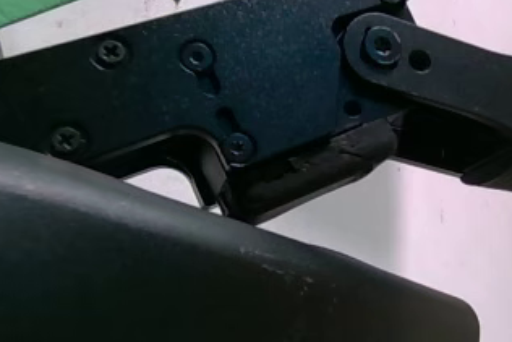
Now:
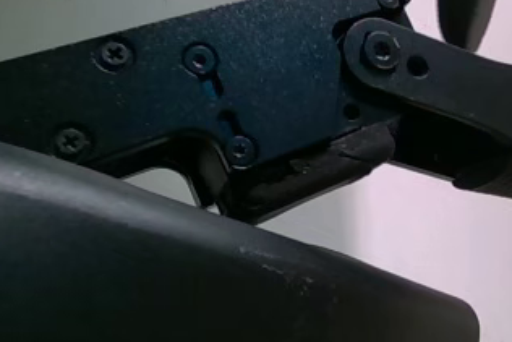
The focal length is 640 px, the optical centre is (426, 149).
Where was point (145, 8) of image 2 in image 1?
hidden
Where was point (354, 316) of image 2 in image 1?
on the gripper
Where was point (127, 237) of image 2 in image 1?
on the gripper
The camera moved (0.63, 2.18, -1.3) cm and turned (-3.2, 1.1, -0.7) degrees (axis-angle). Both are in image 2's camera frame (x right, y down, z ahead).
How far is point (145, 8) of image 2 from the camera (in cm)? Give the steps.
In image 1: hidden, so can't triangulate
Depth by eye ~ 17.9 cm
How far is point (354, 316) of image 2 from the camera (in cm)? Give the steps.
In image 1: it moves with the camera, so can't triangulate
Depth by eye ~ 7.3 cm
